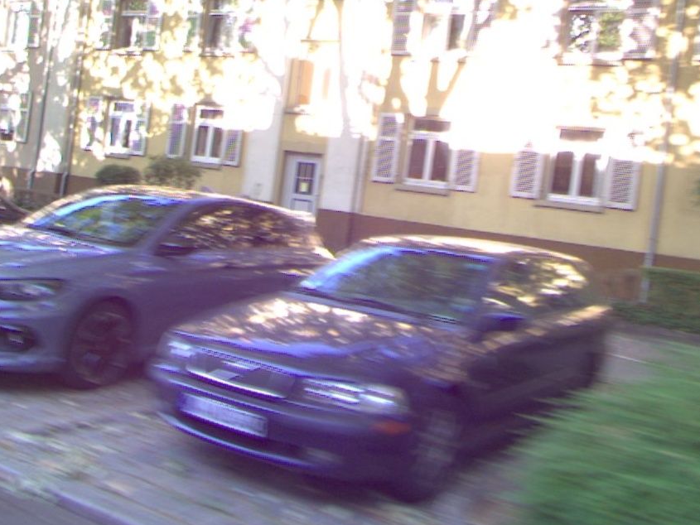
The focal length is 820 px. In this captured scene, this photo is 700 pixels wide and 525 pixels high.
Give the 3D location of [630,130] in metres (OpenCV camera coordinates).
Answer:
(5.66, -2.57, 16.47)

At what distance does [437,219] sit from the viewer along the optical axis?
1870 cm

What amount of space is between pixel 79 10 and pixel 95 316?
21.4 m

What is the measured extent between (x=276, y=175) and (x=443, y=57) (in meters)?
5.17

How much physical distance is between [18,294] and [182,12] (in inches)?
737

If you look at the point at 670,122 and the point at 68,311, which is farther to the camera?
the point at 670,122

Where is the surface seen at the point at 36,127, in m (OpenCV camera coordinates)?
(-9.89, -4.12, 25.50)

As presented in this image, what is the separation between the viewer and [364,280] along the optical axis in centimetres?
566

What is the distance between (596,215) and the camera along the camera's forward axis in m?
16.9

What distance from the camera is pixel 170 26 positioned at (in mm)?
23005

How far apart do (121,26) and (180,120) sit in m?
4.04

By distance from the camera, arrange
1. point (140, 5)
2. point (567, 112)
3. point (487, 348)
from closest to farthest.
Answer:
point (487, 348) → point (567, 112) → point (140, 5)

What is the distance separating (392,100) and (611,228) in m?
5.91

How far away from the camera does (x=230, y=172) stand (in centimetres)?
2180

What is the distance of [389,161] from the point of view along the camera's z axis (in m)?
19.3

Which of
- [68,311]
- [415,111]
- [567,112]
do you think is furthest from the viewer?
[415,111]

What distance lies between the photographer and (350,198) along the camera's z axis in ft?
64.7

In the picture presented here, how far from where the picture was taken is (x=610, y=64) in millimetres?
16693

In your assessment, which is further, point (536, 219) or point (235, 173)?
point (235, 173)

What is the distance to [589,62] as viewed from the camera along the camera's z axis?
16905 millimetres

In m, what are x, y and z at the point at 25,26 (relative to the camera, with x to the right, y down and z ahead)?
(-10.70, -7.51, 26.49)

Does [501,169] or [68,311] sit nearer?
[68,311]

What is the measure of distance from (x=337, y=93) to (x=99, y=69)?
8727 mm
